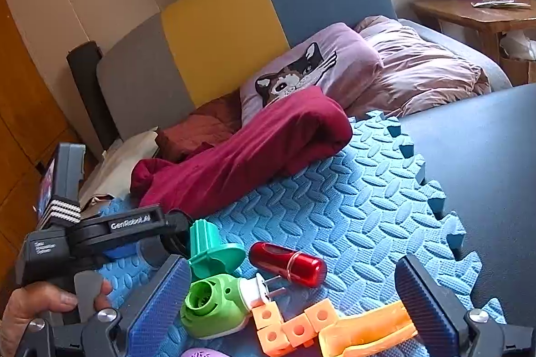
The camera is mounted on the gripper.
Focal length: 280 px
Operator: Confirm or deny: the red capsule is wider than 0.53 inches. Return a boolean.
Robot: True
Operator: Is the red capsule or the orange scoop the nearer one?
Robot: The orange scoop.
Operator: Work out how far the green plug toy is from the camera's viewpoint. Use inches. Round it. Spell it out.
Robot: Eight inches.
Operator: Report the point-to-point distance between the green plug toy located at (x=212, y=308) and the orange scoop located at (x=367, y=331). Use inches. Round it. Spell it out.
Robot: Five inches.
